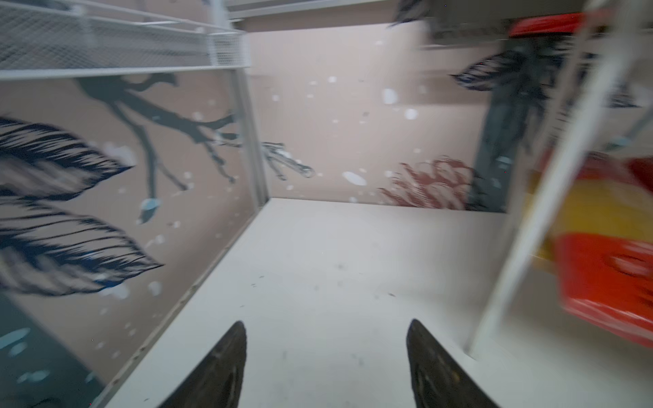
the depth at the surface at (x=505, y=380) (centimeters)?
26.2 centimeters
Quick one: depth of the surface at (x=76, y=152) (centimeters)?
28.2 centimeters
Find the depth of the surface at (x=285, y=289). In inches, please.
15.2 inches
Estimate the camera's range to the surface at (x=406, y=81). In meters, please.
0.496 meters
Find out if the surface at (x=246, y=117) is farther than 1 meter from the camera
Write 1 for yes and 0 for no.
0
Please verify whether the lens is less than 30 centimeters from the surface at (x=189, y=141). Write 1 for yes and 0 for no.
0
